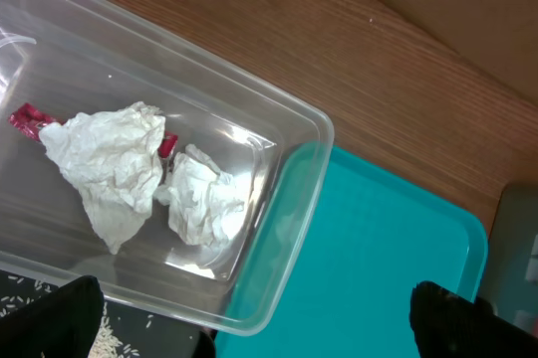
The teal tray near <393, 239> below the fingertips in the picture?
No.
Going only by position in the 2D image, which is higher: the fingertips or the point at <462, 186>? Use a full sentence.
In the 2D image, the point at <462, 186> appears higher than the fingertips.
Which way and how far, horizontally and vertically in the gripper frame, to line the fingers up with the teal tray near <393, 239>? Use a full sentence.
To center the teal tray near <393, 239> on the tool axis, the gripper moves 6.6 inches right and 6.7 inches down.
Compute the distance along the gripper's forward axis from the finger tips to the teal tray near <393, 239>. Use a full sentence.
Only counting the approach direction, the teal tray near <393, 239> is forward of the fingertip plane by 10.1 inches.
